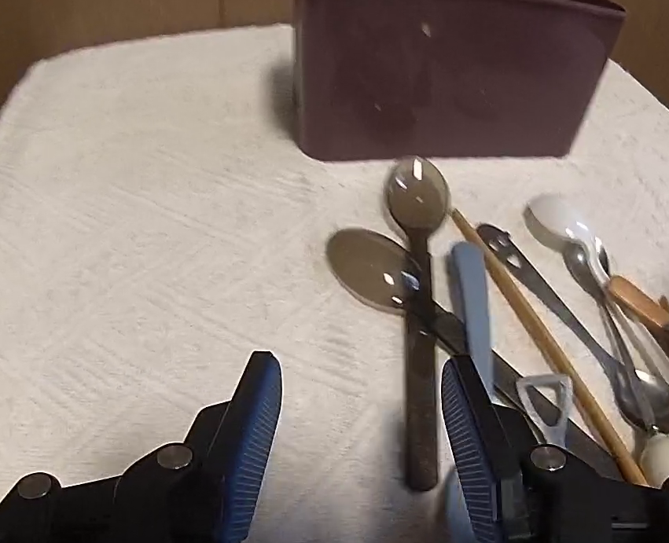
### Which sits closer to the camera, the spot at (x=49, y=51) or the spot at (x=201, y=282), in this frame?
the spot at (x=201, y=282)

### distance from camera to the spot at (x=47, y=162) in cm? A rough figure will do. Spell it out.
twenty-five centimetres

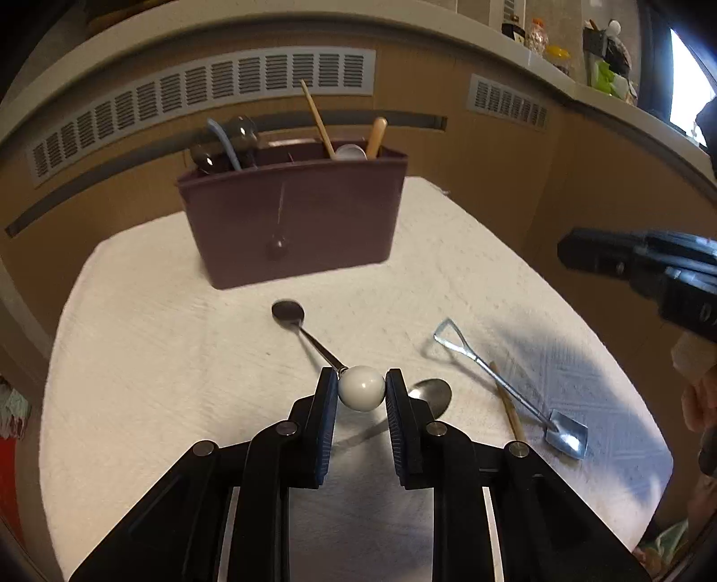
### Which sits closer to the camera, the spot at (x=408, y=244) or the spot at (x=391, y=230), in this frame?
the spot at (x=391, y=230)

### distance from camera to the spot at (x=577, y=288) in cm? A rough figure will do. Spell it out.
sixty-one centimetres

